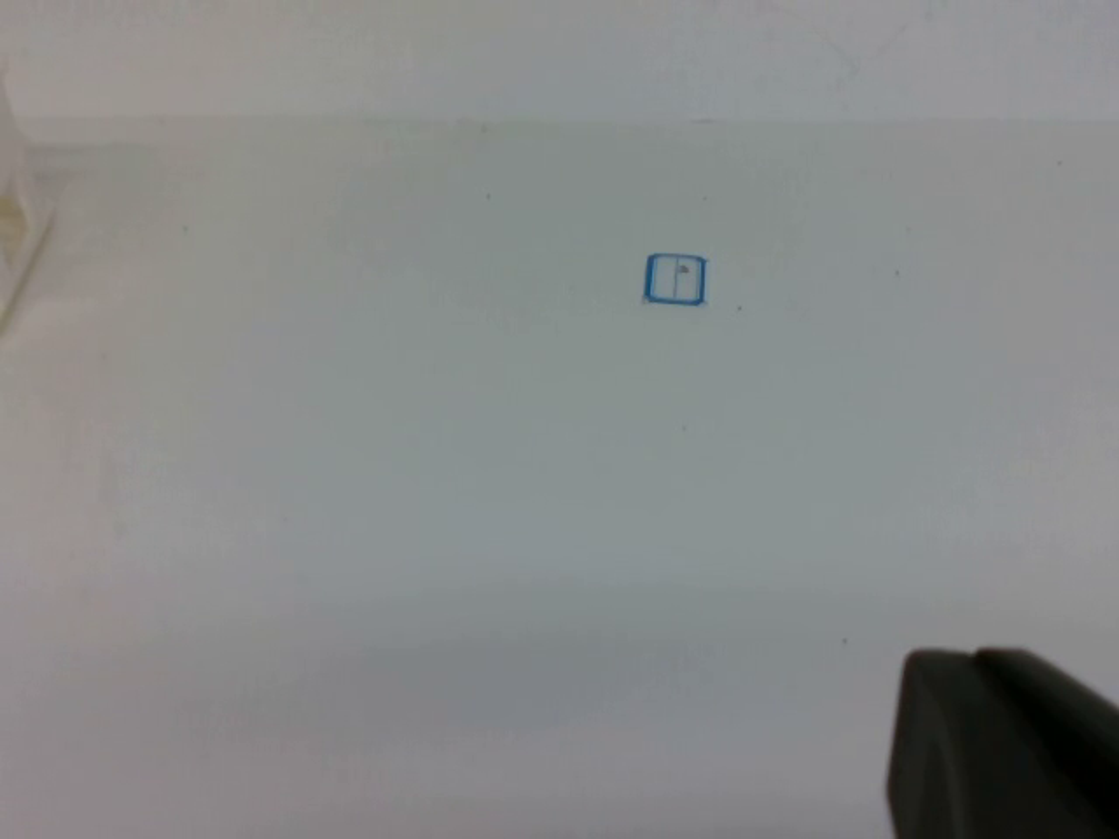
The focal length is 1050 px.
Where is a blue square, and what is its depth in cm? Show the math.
Position in the image: (674, 278)
Edge pixels: (646, 279), (705, 279)
Apparent size = 705 − 646 = 59 px
Actual size ≈ 2.0 cm
Depth = focal length × actual size / apparent size = 1050 × 2.0 / 59 = 35.6 cm
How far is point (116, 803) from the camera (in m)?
0.22
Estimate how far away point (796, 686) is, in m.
0.25
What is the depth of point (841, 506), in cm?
29.0
